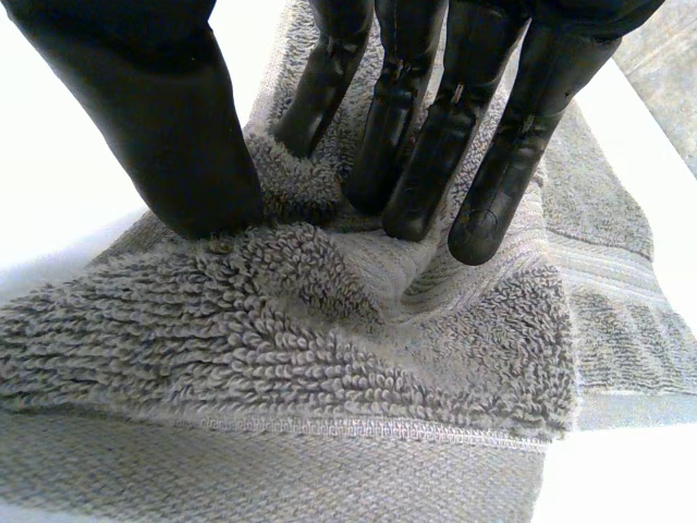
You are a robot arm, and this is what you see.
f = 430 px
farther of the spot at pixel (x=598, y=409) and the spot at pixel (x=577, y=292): spot at pixel (x=577, y=292)
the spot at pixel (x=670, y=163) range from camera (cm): 53
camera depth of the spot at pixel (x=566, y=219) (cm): 25
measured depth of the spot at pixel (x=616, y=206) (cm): 29
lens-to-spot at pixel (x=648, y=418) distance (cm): 20
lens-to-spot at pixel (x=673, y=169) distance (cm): 52
